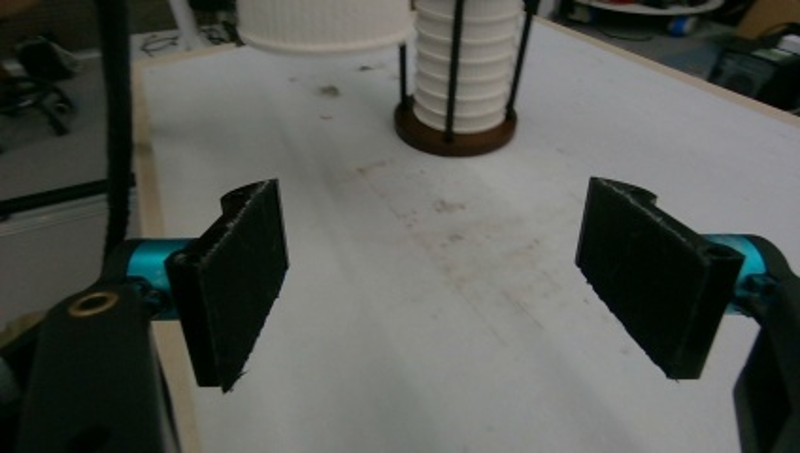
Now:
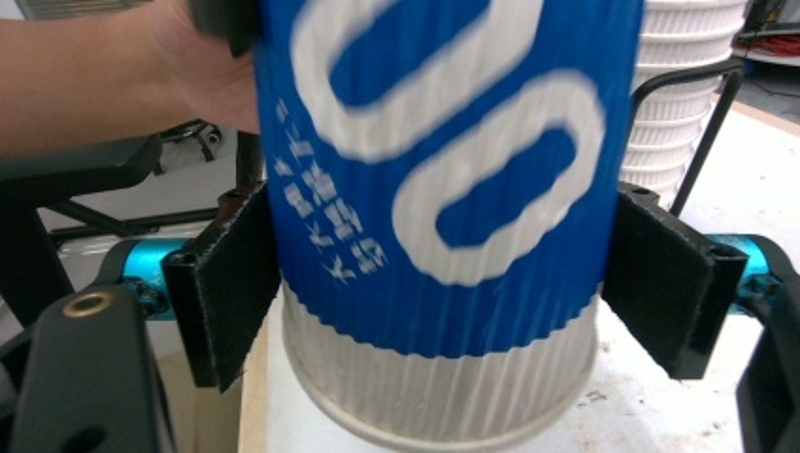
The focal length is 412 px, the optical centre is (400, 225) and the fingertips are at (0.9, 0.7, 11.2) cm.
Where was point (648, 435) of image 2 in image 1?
[490, 251]
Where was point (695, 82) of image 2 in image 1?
out of view
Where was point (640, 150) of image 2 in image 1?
[470, 44]
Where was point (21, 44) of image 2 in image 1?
out of view
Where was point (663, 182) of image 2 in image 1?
[493, 74]
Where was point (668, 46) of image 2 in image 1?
out of view
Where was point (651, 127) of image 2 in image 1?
[475, 25]
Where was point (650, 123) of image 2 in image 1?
[474, 20]
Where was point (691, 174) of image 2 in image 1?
[515, 68]
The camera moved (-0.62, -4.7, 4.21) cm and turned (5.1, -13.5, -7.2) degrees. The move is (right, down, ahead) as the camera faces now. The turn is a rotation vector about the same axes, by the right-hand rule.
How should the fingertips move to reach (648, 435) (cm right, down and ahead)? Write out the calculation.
Match in image 1: (490, 251)
Lens distortion: small
Without the rotation = (490, 251) rotated by (-5.1, 13.5, 7.2) degrees = (594, 311)
Shift in y = 311 - 435 = -124 px
Pixels from centre = 311 - 225 = 86 px
Depth = (focal length × move down - pixels from centre × move ahead) / shift = (412 × (-4.7) - 86 × 4.21) / (-124) = (-1936.4 - 362.06) / (-124) = -2298.46 / (-124) = 18.5 cm
Right of the camera ≈ 11.3 cm
Down from the camera ≈ 9.5 cm
Offset = (right, down, depth) - fingertips = (11.3, 9.5, 18.5) - (0.9, 0.7, 11.2) = (10.4, 8.8, 7.3) cm
Between the fingers? no
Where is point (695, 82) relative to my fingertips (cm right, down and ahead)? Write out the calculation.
Match in image 1: out of view, so can't triangulate
Depth by eye ≈ 20.8 cm
Right of the camera ≈ 15.1 cm
Down from the camera ≈ -7.4 cm
Offset = (right, down, depth) - fingertips = (15.1, -7.4, 20.8) - (0.9, 0.7, 11.2) = (14.2, -8.1, 9.6) cm
Between the fingers? no
